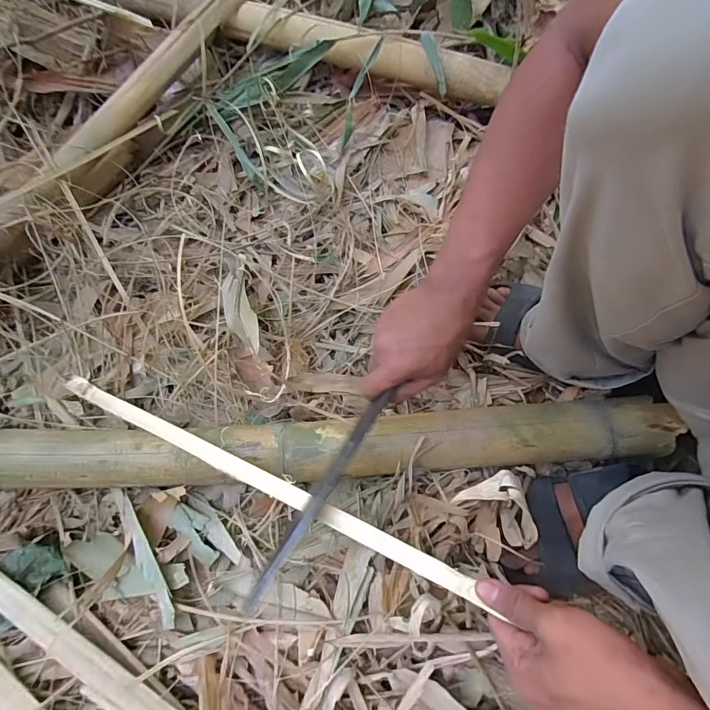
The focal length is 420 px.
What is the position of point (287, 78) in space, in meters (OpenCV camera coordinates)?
(-0.092, -0.376, 0.571)

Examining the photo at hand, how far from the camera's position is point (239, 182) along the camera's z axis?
606 mm

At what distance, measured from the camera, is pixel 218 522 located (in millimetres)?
467

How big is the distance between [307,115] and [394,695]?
0.707 meters

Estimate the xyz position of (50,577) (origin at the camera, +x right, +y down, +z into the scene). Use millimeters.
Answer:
(-328, 239, 451)

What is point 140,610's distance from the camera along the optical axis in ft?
1.487

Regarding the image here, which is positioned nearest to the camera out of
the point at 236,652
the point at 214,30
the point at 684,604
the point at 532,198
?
the point at 684,604

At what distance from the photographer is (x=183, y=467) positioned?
0.447 metres

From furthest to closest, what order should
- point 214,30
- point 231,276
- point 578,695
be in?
1. point 214,30
2. point 231,276
3. point 578,695

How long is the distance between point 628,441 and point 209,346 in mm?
480

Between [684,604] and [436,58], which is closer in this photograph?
[684,604]

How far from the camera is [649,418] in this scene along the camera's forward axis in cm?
42.5

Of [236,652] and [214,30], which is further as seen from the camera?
[214,30]

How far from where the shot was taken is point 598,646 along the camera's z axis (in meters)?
0.243

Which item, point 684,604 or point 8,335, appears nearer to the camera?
point 684,604

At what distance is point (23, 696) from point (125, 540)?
154mm

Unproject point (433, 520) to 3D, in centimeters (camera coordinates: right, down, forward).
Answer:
(7.9, 16.6, 42.2)

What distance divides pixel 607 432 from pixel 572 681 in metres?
0.252

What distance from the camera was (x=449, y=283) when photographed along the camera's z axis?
1.251 feet

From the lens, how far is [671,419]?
42.0cm

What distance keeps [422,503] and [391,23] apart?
74.0 cm

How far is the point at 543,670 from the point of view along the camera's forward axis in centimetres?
25.5

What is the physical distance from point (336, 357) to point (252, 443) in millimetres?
160
